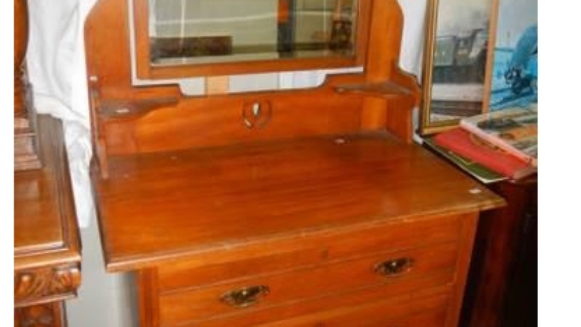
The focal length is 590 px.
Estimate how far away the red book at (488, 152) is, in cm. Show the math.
Edge pixels: (440, 132), (532, 174)
Actual size ≈ 29.0 cm
Size in the image = √((532 − 440)² + (174 − 132)²) = 101 px
Distance from the camera = focal length × actual size ÷ size in the image = 590 × 29.0 ÷ 101 = 169.4 cm
